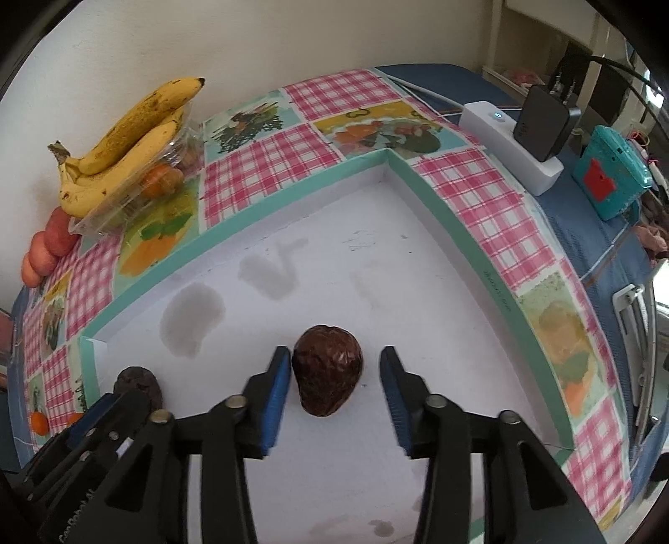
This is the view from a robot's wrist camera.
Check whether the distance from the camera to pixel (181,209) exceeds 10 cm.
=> yes
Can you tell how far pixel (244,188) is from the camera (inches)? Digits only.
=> 7.5
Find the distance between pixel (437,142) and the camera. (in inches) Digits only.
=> 7.3
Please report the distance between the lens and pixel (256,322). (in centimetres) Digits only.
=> 14.8
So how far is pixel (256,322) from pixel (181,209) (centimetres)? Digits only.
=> 14.2
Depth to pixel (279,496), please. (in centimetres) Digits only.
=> 11.0
